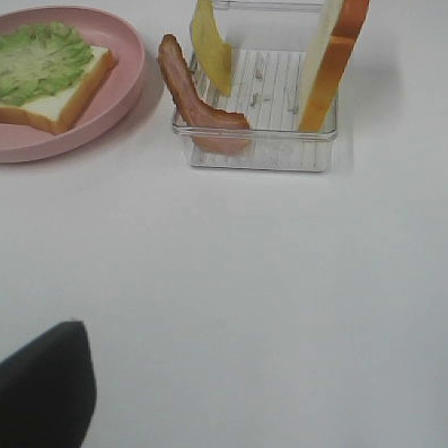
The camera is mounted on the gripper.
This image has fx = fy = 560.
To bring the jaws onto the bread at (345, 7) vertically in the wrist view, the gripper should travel 59 mm up.
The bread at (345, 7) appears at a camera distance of 416 mm.
